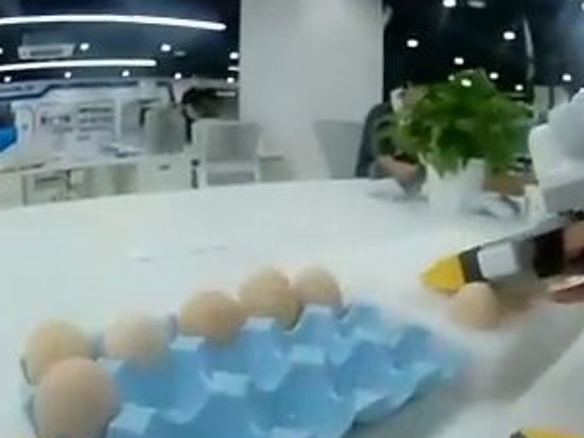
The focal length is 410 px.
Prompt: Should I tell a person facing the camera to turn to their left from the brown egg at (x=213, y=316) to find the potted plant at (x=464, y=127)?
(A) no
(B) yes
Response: (B)

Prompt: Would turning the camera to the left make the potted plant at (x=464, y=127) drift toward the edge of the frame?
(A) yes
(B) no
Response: (A)

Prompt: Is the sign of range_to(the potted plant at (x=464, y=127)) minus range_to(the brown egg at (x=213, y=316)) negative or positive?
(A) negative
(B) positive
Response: (B)

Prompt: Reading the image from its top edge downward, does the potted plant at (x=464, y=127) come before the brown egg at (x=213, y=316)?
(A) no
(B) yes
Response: (B)

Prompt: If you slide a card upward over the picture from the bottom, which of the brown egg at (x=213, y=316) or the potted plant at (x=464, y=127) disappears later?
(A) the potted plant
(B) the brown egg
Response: (A)

